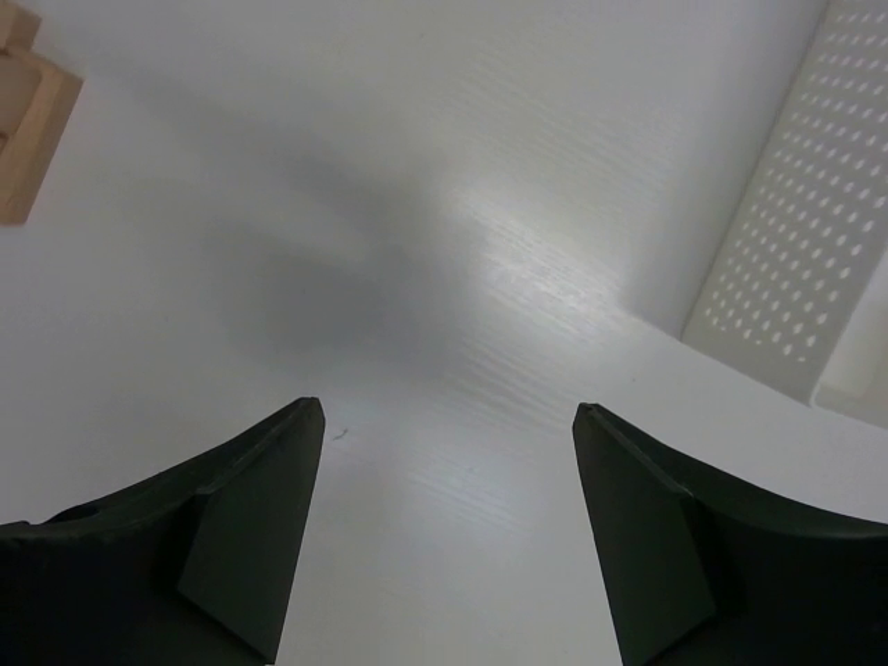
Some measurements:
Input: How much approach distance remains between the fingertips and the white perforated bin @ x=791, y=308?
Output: 0.071 meters
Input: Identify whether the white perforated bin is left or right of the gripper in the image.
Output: right
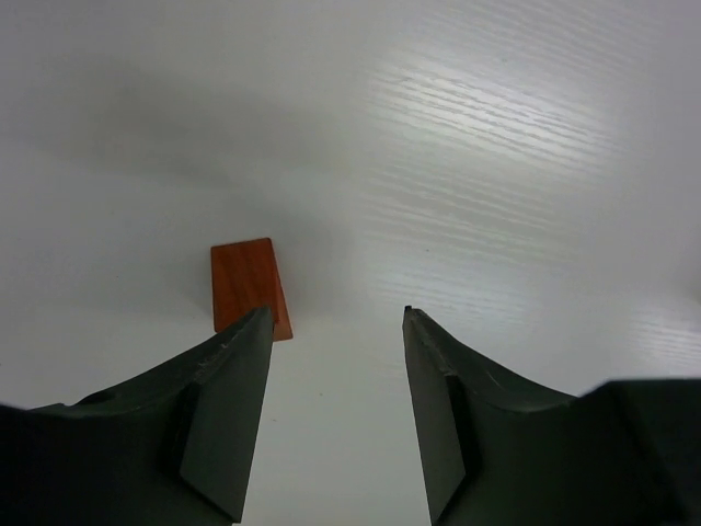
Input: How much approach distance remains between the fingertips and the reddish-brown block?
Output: 0.039 meters
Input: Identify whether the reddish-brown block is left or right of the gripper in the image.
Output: left
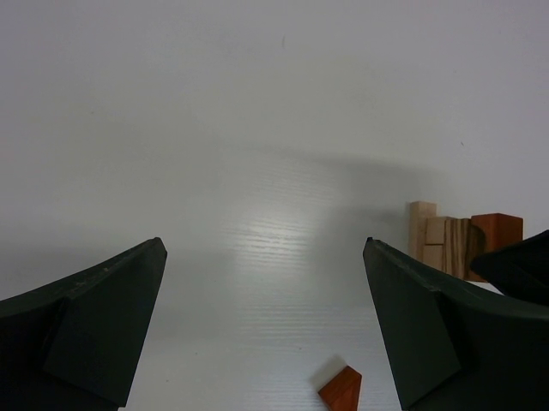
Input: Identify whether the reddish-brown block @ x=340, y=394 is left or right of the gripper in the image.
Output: right
